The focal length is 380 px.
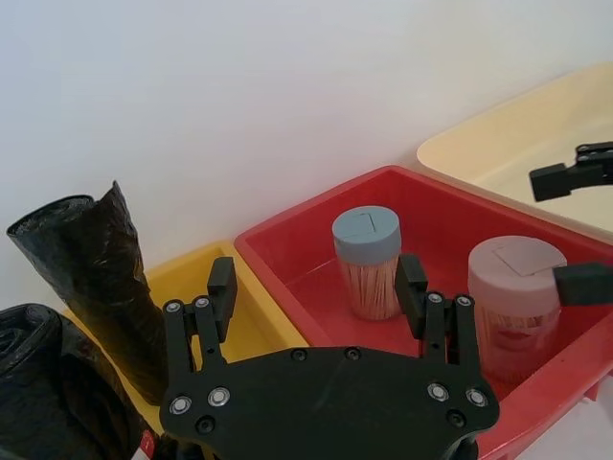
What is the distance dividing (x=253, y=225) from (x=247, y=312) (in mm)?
85

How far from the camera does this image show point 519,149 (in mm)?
494

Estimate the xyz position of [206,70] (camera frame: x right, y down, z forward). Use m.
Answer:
(-0.079, -0.128, 0.299)

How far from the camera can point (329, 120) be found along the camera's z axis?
36.7cm

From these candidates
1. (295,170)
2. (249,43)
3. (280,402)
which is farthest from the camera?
(295,170)

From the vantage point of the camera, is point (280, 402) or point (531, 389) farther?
point (531, 389)

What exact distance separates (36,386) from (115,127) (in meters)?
0.22

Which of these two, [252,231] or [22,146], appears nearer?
[22,146]

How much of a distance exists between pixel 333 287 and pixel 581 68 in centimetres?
49.4

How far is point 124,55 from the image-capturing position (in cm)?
27.0

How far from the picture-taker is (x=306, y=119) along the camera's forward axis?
0.35 meters

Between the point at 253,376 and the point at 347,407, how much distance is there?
2.8 centimetres

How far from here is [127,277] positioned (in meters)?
0.24

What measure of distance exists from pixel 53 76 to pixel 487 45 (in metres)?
0.43

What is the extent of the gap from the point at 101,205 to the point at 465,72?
1.334 ft

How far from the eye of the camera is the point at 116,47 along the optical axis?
266 mm

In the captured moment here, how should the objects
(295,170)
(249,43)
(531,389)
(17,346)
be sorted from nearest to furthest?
(17,346) < (531,389) < (249,43) < (295,170)

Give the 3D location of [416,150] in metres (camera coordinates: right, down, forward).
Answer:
(0.128, -0.093, 0.436)

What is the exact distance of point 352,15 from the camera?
34.0 cm

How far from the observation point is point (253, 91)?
0.32m

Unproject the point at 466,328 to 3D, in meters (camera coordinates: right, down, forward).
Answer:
(0.058, 0.035, 0.136)

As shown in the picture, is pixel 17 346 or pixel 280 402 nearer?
pixel 280 402

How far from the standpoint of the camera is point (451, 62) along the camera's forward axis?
0.41m
